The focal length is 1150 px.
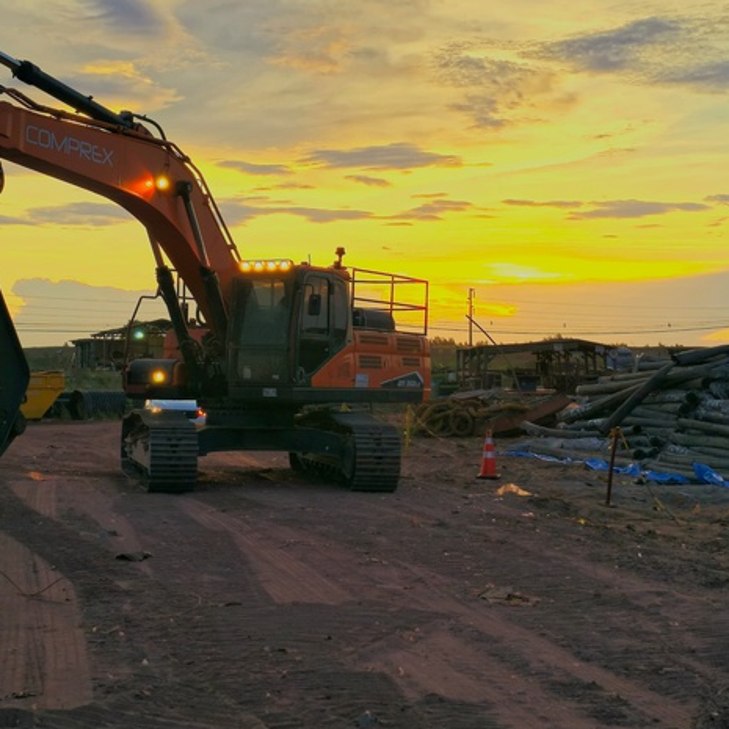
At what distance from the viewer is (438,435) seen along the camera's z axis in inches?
1161

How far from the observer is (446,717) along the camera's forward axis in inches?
242

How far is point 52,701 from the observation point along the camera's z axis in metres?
6.22

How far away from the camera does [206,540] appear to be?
11909mm

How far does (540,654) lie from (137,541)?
5428mm

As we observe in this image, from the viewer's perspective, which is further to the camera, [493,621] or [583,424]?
[583,424]

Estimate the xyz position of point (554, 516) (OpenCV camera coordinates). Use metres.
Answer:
(2.39, 1.92, 14.76)

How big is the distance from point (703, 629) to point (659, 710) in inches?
88.2

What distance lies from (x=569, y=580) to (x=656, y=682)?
324cm

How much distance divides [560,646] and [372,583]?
2287mm

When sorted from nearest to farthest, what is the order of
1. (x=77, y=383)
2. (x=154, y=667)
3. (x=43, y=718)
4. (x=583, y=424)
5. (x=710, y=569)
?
1. (x=43, y=718)
2. (x=154, y=667)
3. (x=710, y=569)
4. (x=583, y=424)
5. (x=77, y=383)

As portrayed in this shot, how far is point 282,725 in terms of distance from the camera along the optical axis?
19.5 ft

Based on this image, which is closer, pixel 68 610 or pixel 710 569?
pixel 68 610

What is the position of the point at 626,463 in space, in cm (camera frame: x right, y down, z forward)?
(472, 178, 2119)

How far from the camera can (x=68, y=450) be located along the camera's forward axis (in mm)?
25108

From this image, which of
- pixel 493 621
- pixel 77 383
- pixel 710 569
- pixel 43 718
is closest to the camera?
pixel 43 718

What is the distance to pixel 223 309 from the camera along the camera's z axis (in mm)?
16666

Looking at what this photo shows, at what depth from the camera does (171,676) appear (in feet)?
22.4

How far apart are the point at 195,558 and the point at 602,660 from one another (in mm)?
4553

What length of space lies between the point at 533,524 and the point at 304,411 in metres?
5.74

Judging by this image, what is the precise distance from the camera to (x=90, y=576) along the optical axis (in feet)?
32.5

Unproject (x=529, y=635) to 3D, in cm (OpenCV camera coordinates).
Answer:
(114, 188, 814)

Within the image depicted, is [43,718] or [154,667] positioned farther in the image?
[154,667]
